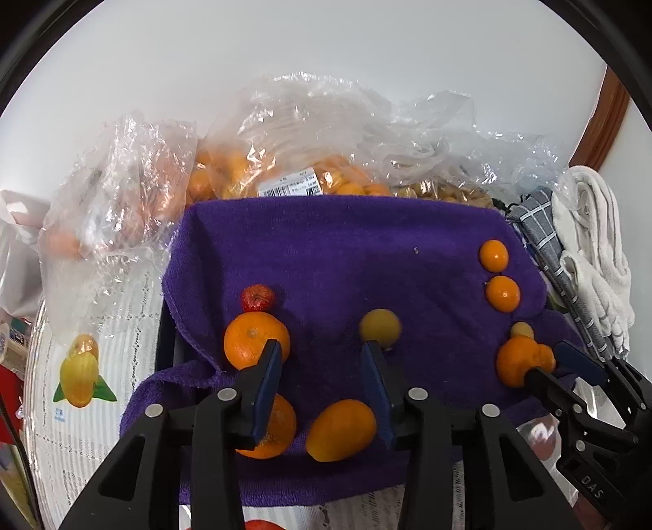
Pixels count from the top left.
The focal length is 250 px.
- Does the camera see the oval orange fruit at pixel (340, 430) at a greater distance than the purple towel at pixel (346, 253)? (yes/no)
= no
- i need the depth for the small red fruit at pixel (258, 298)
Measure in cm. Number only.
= 15.9
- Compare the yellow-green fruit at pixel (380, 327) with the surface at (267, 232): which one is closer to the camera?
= yellow-green fruit at pixel (380, 327)
